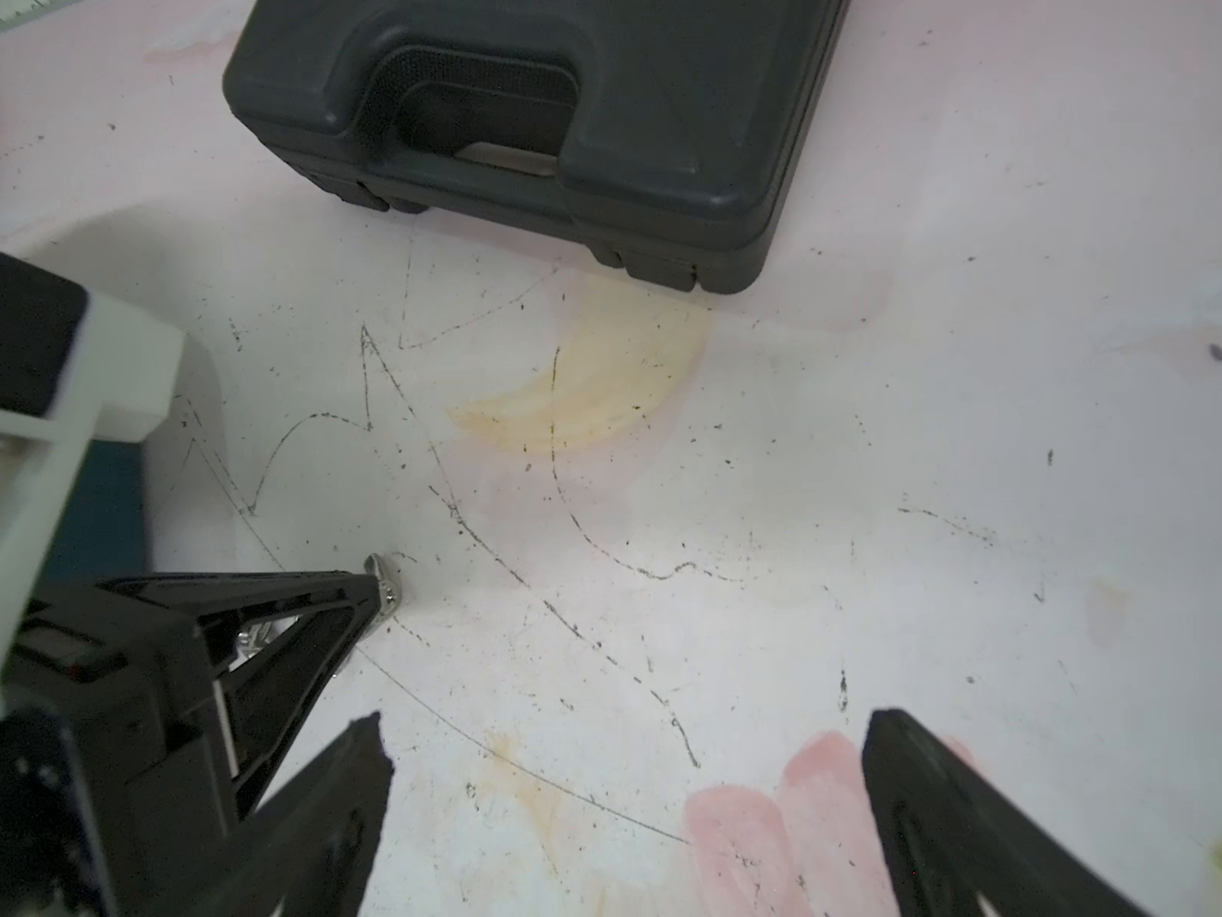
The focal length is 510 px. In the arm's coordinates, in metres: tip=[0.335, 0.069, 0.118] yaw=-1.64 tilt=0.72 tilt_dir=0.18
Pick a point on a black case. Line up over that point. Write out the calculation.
Black case: at (664, 93)
Going straight down, the gripper lands at: (684, 658)
Offset right in the image ~ 0.004 m
Offset up in the image ~ 0.166 m
Image right, in the arm's axes = (cos(yaw), sin(yaw)) = (cos(-1.64), sin(-1.64)) = (-0.069, -0.998)
Image up, in the arm's axes = (-sin(yaw), cos(yaw)) = (0.998, -0.069)
Move = offset right * image right + offset up * image up = 0.004 * (-0.069, -0.998) + 0.166 * (0.998, -0.069) = (0.165, -0.015) m
New position = tip + move = (0.335, 0.069) + (0.165, -0.015) = (0.500, 0.054) m
Length of the move = sqrt(0.165**2 + (-0.015)**2) = 0.166 m
Lined up already (within 0.02 m)? 0.166 >= 0.02, so no
